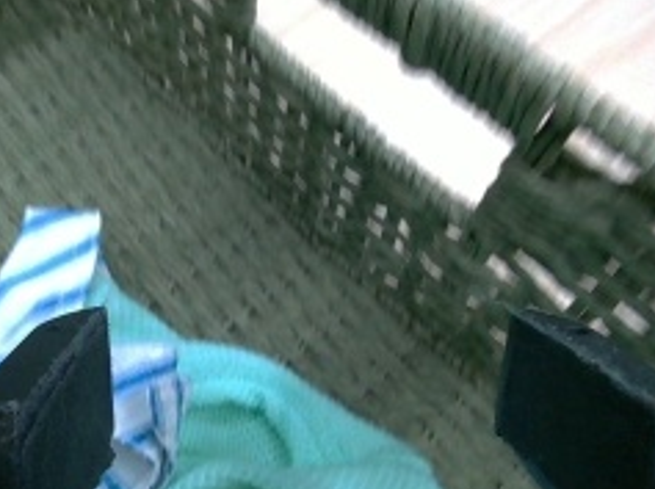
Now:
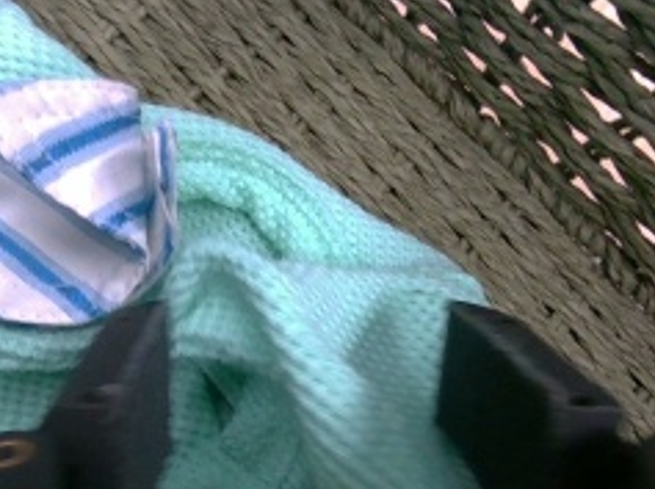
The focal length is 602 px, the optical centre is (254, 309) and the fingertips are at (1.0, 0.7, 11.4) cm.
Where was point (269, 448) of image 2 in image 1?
out of view
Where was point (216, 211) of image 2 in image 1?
[239, 413]
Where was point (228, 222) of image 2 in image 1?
[246, 420]
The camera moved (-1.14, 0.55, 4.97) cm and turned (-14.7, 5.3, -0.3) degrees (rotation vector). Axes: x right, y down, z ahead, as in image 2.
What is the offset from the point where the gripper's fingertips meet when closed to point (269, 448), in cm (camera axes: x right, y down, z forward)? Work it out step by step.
In image 1: out of view, so can't triangulate
Depth ≈ 11.1 cm
Right of the camera = (x - centre x) · depth / focal length = (269 - 254) · 11.1 / 602 = 0.3 cm
Down from the camera = (y - centre y) · depth / focal length = (448 - 309) · 11.1 / 602 = 2.6 cm
From the fingertips = (right, down, depth) - fingertips = (0.3, 2.6, 11.1) - (1.0, 0.7, 11.4) = (-0.7, 1.9, -0.3) cm
Would the fingertips close on that exact spot? maybe
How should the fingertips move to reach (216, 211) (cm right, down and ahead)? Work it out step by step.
In image 1: (239, 413)
Lens distortion: small
Corrected for the turn = (239, 413) rotated by (14.7, -5.3, 0.3) degrees = (183, 257)
Parallax in y = 257 - 211 = 46 px
Pixels from centre = 257 - 309 = -52 px
Depth = (focal length · move down - pixels from centre · move ahead) / parallax = (602 · 0.55 - (-52) · 4.97) / 46 = (331.1 - (-258.44)) / 46 = 589.54 / 46 = 12.8 cm
Right of the camera = (x - centre x) · depth / focal length = (216 - 254) · 12.8 / 602 = -0.8 cm
Down from the camera = (y - centre y) · depth / focal length = (211 - 309) · 12.8 / 602 = -2.1 cm
From the fingertips = (right, down, depth) - fingertips = (-0.8, -2.1, 12.8) - (1.0, 0.7, 11.4) = (-1.8, -2.8, 1.4) cm
Would the fingertips close on that exact spot? no
